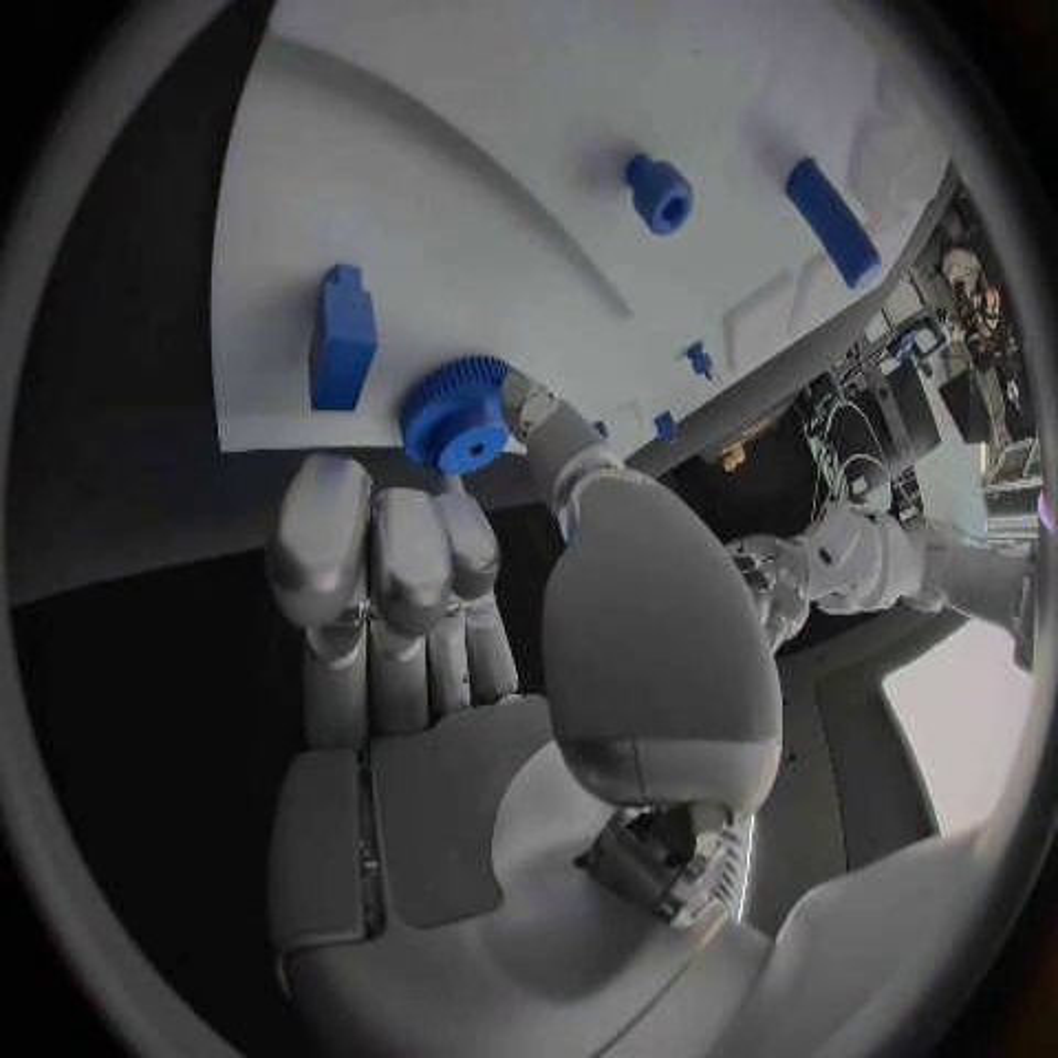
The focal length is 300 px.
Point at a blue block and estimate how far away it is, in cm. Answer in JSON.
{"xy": [342, 336], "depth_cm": 5.1}
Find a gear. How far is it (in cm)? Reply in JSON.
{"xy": [457, 417], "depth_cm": 11.5}
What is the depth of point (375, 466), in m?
0.16
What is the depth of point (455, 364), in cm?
10.6
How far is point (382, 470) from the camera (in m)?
0.17
